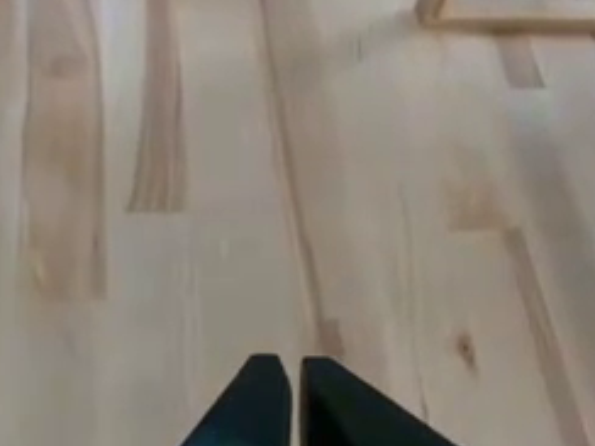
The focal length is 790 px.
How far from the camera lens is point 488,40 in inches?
19.83

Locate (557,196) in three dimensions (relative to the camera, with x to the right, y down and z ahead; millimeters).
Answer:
(141, -14, 448)

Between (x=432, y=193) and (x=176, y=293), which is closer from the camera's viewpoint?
(x=176, y=293)

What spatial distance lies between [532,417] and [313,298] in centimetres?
11.7

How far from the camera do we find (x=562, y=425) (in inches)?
14.82

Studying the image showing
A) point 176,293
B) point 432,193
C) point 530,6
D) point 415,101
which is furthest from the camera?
point 530,6

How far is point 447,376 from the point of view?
37.9 centimetres

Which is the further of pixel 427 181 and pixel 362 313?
pixel 427 181

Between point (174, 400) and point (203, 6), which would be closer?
point (174, 400)

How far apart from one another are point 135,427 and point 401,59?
27.0 cm

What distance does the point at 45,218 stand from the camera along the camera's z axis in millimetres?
389

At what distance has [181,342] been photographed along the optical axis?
0.366 m

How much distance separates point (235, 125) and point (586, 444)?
9.41 inches

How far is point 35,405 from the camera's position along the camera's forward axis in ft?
1.110

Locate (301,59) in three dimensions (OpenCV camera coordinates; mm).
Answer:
(1, -95, 472)

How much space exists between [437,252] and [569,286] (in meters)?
0.069

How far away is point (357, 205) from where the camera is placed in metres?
0.423

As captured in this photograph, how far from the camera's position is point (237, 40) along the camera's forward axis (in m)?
0.472

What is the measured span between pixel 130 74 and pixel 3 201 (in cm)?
10.6

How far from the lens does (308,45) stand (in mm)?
478

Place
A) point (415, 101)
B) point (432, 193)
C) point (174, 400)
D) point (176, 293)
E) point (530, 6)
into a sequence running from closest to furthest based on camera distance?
point (174, 400)
point (176, 293)
point (432, 193)
point (415, 101)
point (530, 6)

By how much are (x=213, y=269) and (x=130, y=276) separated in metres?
0.041

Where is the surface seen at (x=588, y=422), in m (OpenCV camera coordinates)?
(0.136, 0.094, 0.379)
